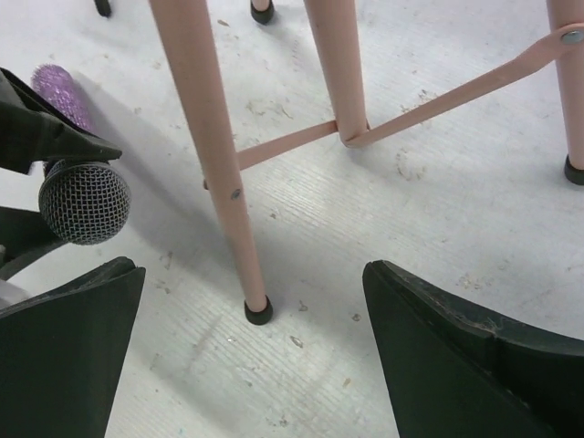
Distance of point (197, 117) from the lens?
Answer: approximately 11.6 cm
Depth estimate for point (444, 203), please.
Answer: approximately 27.6 cm
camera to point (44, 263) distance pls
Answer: approximately 34.2 cm
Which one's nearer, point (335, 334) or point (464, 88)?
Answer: point (464, 88)
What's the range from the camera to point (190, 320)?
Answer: approximately 30.0 cm
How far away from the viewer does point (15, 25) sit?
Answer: approximately 41.3 cm
